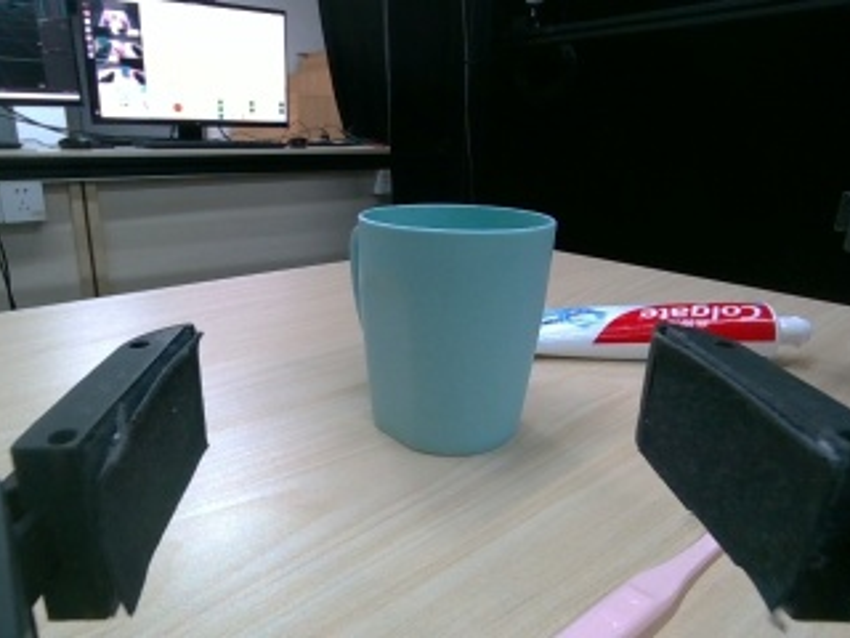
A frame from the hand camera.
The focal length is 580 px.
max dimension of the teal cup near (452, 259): 12.4 centimetres
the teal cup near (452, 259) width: 7.6 centimetres
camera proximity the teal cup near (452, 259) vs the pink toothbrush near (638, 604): the pink toothbrush
